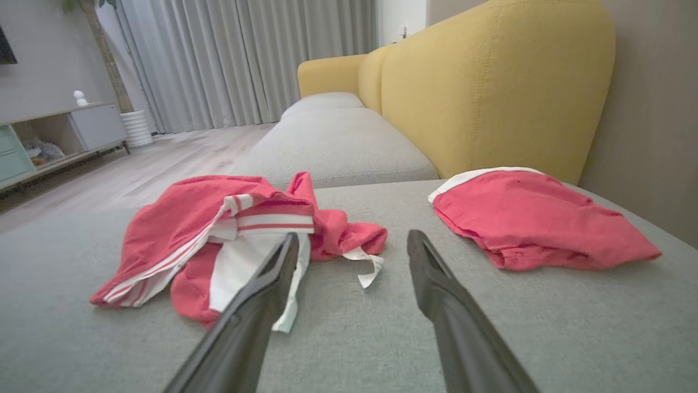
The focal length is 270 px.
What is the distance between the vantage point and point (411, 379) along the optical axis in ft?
0.575

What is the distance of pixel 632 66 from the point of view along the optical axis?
49.2 cm

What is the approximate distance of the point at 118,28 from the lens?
2.847m

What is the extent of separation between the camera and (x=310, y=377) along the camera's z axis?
17.9cm

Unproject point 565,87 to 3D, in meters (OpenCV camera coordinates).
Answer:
(0.422, -0.258, 0.511)

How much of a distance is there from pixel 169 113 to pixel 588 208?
4.232 metres

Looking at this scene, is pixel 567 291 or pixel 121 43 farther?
pixel 121 43

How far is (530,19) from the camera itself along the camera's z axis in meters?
0.471

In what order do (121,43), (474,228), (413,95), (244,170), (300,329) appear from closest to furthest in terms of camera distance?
1. (300,329)
2. (474,228)
3. (244,170)
4. (413,95)
5. (121,43)

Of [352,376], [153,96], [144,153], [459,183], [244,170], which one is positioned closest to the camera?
[352,376]

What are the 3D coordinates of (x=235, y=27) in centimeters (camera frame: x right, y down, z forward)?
(-130.9, -219.5, 302.3)

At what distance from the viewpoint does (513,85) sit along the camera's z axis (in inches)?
20.12

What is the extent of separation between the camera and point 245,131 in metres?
3.084

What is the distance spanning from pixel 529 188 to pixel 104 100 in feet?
12.255

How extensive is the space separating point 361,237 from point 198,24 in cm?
391.5

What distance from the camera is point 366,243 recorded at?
0.274 meters

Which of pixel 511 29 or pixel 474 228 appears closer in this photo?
pixel 474 228

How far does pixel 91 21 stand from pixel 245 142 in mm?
1783

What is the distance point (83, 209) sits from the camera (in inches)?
58.37

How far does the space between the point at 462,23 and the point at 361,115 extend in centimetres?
67.3

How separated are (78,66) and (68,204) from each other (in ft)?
5.748

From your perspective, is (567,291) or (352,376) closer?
(352,376)

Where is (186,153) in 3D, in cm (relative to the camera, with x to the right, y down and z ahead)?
(-148.8, -59.1, 243.1)
